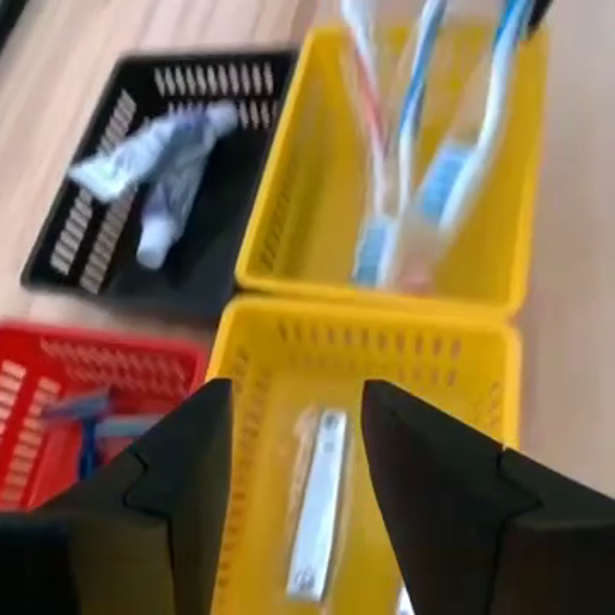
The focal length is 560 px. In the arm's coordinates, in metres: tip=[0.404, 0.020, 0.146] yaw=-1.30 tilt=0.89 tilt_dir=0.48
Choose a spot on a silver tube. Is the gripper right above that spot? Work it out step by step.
Silver tube: pixel (315, 497)
Going straight down, the gripper lands at: (364, 523)
Gap right in the image ≈ -0.019 m
Gap up in the image ≈ 0.009 m
Image right, in the arm's axes = (cos(yaw), sin(yaw)) = (cos(-1.30), sin(-1.30)) = (0.267, -0.964)
Image up, in the arm's axes = (-sin(yaw), cos(yaw)) = (0.964, 0.267)
Move = gap right × image right + gap up × image up = -0.019 × (0.267, -0.964) + 0.009 × (0.964, 0.267) = (0.004, 0.021) m
New position = tip + move = (0.404, 0.020) + (0.004, 0.021) = (0.408, 0.041) m
Distance to move = √(0.004² + 0.021²) = 0.021 m
Lined up (within 0.02 m)? 0.021 ≥ 0.02, so no
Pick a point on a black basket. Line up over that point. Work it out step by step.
Black basket: pixel (152, 171)
Going straight down, the gripper lands at: (364, 523)
Gap right in the image ≈ -0.089 m
Gap up in the image ≈ 0.171 m
Image right, in the arm's axes = (cos(yaw), sin(yaw)) = (cos(-1.30), sin(-1.30)) = (0.267, -0.964)
Image up, in the arm's axes = (-sin(yaw), cos(yaw)) = (0.964, 0.267)
Move = gap right × image right + gap up × image up = -0.089 × (0.267, -0.964) + 0.171 × (0.964, 0.267) = (0.141, 0.131) m
New position = tip + move = (0.404, 0.020) + (0.141, 0.131) = (0.545, 0.151) m
Distance to move = √(0.141² + 0.131²) = 0.192 m
Lined up to begin with (within 0.02 m)? 0.192 ≥ 0.02, so no
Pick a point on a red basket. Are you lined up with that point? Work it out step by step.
Red basket: pixel (67, 419)
Going straight down, the gripper lands at: (364, 523)
Gap right in the image ≈ -0.142 m
Gap up in the image ≈ 0.053 m
Image right, in the arm's axes = (cos(yaw), sin(yaw)) = (cos(-1.30), sin(-1.30)) = (0.267, -0.964)
Image up, in the arm's axes = (-sin(yaw), cos(yaw)) = (0.964, 0.267)
Move = gap right × image right + gap up × image up = -0.142 × (0.267, -0.964) + 0.053 × (0.964, 0.267) = (0.013, 0.151) m
New position = tip + move = (0.404, 0.020) + (0.013, 0.151) = (0.417, 0.171) m
Distance to move = √(0.013² + 0.151²) = 0.152 m
Lined up (within 0.02 m)? 0.152 ≥ 0.02, so no
